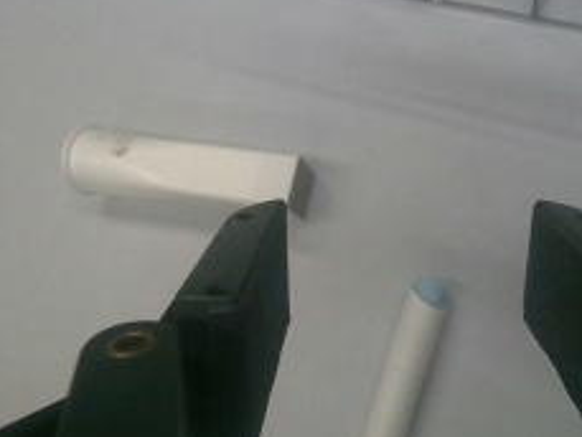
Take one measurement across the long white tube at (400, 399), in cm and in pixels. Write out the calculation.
True size ≈ 1.3 cm
Edges: (378, 392), (419, 405)
Size in pixels = √((419 − 378)² + (405 − 392)²) = 43 px
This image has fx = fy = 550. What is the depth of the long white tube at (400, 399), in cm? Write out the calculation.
Depth = focal length × true size ÷ size in pixels = 550 × 1.3 ÷ 43 = 16.6 cm
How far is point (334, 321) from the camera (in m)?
0.180
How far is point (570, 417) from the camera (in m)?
0.154
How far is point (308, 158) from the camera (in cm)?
20.0
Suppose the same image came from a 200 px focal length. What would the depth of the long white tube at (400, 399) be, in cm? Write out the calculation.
Depth = focal length × true size ÷ size in pixels = 200 × 1.3 ÷ 43 = 6.0 cm
